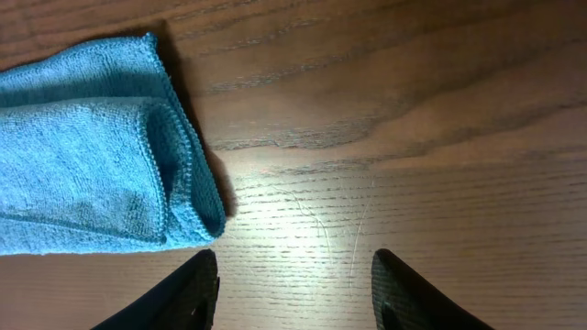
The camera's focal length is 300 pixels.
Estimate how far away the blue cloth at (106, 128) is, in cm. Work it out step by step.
Real span ≈ 12.3 cm
Opposite edges: (101, 39), (113, 252)
Apparent span = √((113 - 101)² + (252 - 39)²) = 213 px
Depth = focal length · real span / apparent span = 300 · 12.3 / 213 = 17.3 cm
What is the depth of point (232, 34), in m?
0.137
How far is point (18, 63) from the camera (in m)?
0.165
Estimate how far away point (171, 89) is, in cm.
14.7
